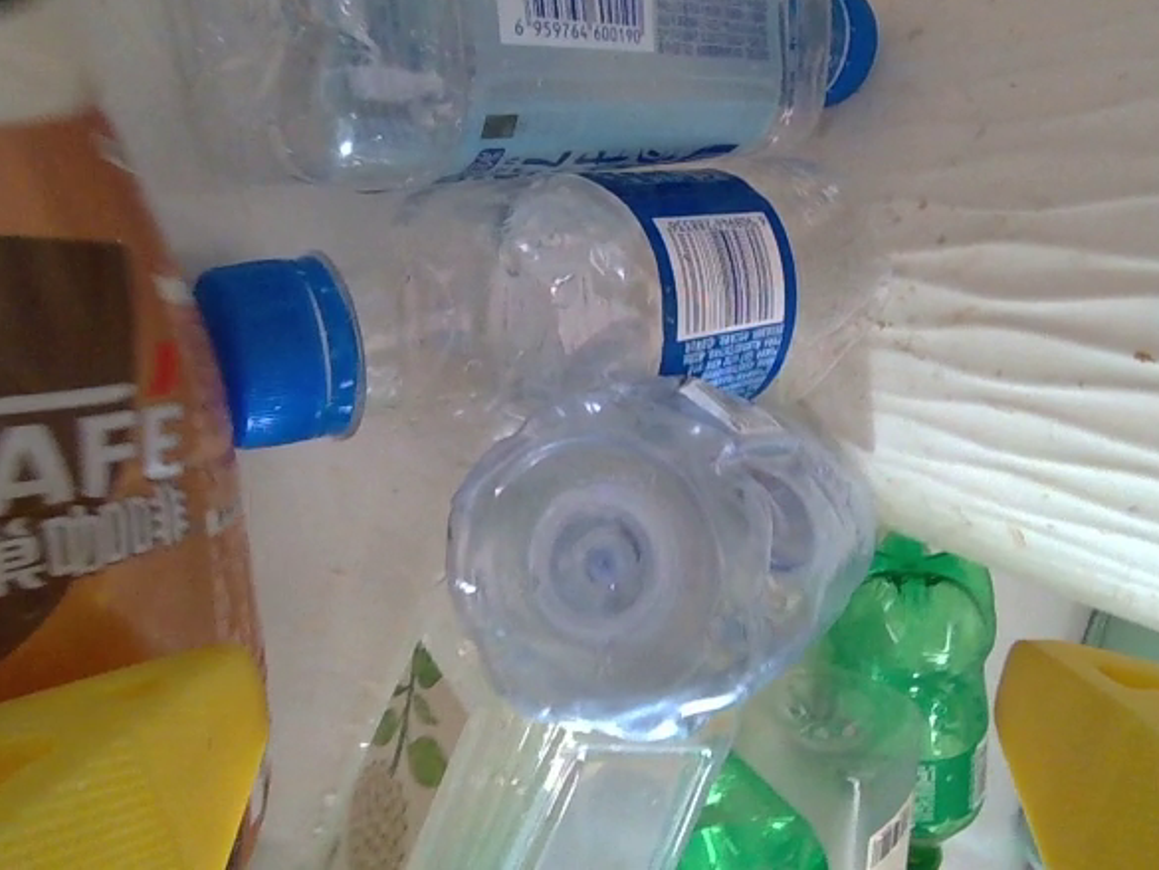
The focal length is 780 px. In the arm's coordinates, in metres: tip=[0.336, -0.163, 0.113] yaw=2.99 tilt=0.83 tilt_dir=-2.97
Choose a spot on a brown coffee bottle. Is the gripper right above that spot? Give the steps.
Brown coffee bottle: at (80, 454)
Going straight down, the gripper lands at: (585, 660)
Gap right in the image: about -0.044 m
Gap up in the image: about 0.031 m
Image right, in the arm's axes = (cos(yaw), sin(yaw)) = (cos(2.99), sin(2.99)) = (-0.989, 0.151)
Image up, in the arm's axes = (-sin(yaw), cos(yaw)) = (-0.151, -0.989)
Move = gap right * image right + gap up * image up = -0.044 * (-0.989, 0.151) + 0.031 * (-0.151, -0.989) = (0.039, -0.037) m
Goal = tip + move = (0.336, -0.163) + (0.039, -0.037) = (0.375, -0.200) m
Distance to move = sqrt(0.039^2 + (-0.037)^2) = 0.054 m
Lined up (within 0.02 m)? 0.054 >= 0.02, so no
